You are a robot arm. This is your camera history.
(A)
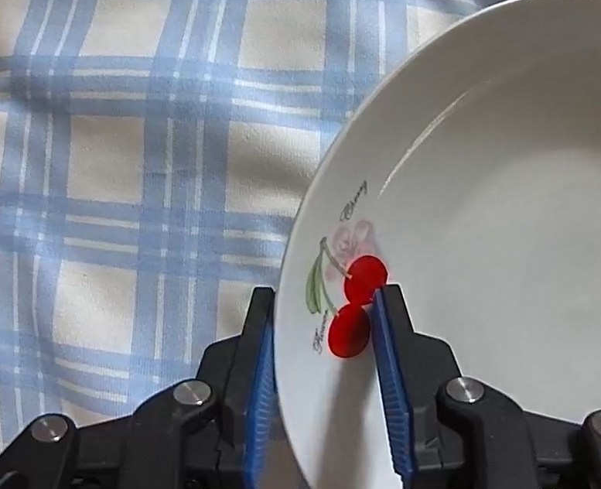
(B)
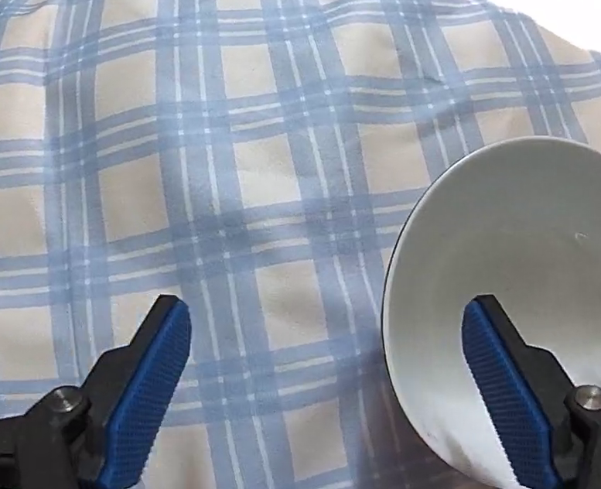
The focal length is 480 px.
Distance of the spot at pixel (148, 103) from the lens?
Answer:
That's 18.3 centimeters.
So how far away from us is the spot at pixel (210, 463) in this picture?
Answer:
It's 15.5 centimeters away.
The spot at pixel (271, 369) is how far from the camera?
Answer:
That's 16.3 centimeters.
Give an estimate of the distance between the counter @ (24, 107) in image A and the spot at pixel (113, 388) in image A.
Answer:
Around 10.2 centimeters, point to point.
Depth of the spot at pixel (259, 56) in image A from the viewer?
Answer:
Approximately 15.1 centimeters.
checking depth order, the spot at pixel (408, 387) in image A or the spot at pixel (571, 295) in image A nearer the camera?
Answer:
The spot at pixel (408, 387) in image A is closest.
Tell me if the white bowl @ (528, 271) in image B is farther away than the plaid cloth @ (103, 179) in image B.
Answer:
No.
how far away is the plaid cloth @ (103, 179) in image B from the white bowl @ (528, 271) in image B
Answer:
Approximately 16.3 centimeters.
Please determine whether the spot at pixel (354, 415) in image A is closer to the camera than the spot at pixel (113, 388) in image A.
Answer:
Yes.
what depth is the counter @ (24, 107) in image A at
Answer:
Estimated at 14.6 centimeters.
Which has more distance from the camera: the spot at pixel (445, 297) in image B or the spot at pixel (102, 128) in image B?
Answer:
The spot at pixel (102, 128) in image B.
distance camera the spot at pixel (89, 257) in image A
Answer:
Approximately 15.0 centimeters.
